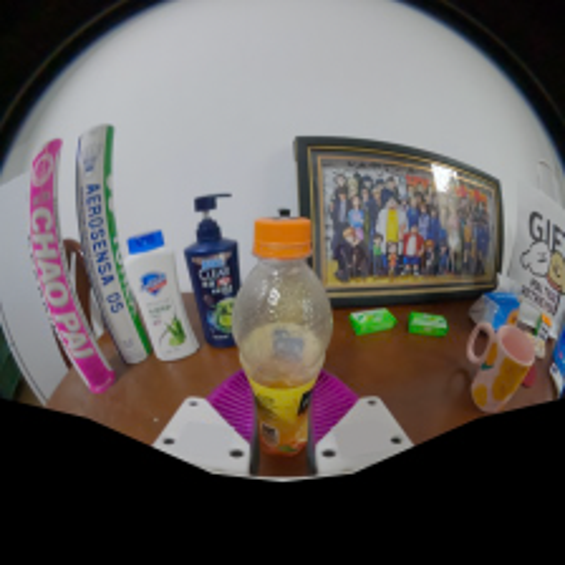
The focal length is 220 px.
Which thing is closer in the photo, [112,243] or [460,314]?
[112,243]

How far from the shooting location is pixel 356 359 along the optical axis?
1.035 ft

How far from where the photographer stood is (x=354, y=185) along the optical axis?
0.40 m

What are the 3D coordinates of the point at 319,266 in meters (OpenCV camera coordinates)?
(0.071, -0.031, 0.439)

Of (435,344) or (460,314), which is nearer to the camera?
(435,344)

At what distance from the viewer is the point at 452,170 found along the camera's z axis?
36.0 cm

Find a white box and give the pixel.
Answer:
(543, 253)

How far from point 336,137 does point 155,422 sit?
0.55 m

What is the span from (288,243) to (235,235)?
18.15 inches

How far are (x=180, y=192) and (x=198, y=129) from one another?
0.563 feet

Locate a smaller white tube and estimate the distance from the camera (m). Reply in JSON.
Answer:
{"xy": [162, 296], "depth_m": 0.281}

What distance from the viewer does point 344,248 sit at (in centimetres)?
42.9

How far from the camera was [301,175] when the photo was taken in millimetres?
381

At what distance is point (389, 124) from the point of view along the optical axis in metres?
0.39

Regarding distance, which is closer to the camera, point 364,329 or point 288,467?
point 288,467

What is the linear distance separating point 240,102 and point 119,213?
46.4 cm

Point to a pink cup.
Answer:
[508, 361]

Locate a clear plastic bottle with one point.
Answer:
(281,334)

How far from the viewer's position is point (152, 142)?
0.42m

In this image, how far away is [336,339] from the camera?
1.205ft

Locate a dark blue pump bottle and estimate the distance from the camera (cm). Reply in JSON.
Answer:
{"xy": [213, 273], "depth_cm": 29.6}

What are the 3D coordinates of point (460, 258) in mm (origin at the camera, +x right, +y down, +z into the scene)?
(441, -57, 414)

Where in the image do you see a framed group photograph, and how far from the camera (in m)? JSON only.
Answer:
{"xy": [397, 218], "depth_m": 0.407}
